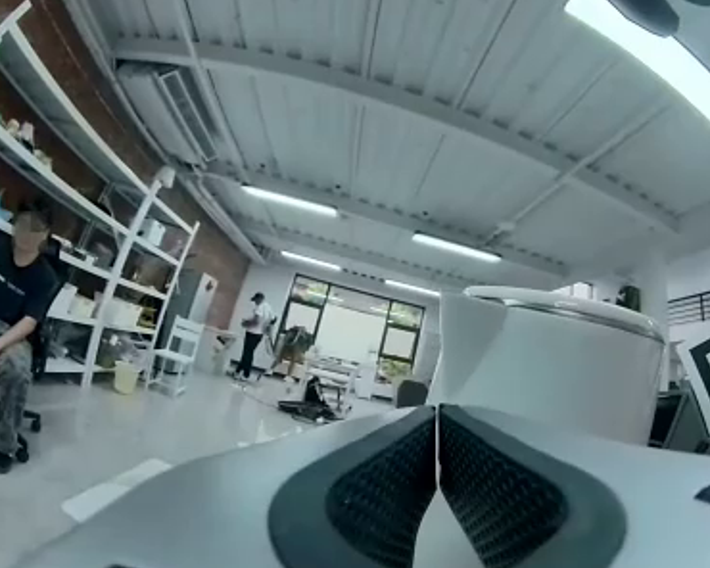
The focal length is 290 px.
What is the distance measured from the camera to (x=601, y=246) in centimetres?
290.0

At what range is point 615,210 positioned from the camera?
2.189 metres

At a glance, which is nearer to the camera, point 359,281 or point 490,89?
point 490,89

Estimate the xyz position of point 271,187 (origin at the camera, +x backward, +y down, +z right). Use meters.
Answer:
(-3.822, -1.257, -1.142)

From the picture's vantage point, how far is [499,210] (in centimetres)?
299.5

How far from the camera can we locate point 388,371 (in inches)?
212.43

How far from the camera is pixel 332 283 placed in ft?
18.825

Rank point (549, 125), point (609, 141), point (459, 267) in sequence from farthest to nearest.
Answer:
point (459, 267) > point (549, 125) > point (609, 141)

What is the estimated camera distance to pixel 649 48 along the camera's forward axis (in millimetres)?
585

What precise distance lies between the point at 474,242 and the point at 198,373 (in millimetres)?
4916

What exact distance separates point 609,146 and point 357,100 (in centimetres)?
205.6

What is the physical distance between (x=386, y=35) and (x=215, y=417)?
3.766 metres

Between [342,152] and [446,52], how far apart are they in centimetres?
159.0

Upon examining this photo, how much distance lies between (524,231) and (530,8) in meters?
2.700

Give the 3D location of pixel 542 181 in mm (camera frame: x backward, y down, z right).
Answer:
(-2290, -1002, 1767)

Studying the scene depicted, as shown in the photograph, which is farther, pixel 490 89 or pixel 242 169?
pixel 242 169

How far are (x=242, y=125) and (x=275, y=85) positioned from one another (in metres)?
0.838

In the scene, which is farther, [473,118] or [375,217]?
[375,217]

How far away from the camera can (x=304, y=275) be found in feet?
19.032

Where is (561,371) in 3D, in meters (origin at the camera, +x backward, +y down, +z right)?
(-0.109, 0.043, 0.092)

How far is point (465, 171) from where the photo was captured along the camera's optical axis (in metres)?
2.584

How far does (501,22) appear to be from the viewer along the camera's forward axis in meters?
1.151

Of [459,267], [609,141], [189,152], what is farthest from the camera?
[459,267]
